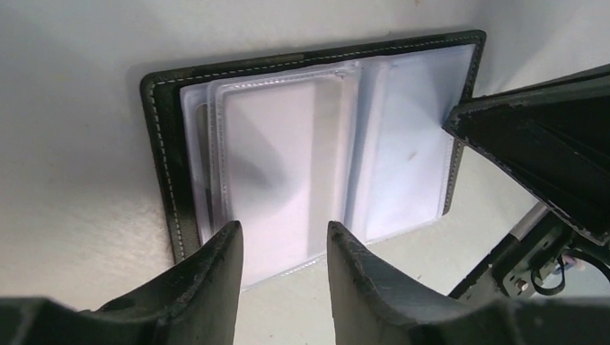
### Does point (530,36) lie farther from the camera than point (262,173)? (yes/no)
Yes

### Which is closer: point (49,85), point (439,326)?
Point (439,326)

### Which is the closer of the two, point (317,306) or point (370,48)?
Point (370,48)

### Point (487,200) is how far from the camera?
10.7 inches

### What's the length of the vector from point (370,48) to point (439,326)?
5.3 inches

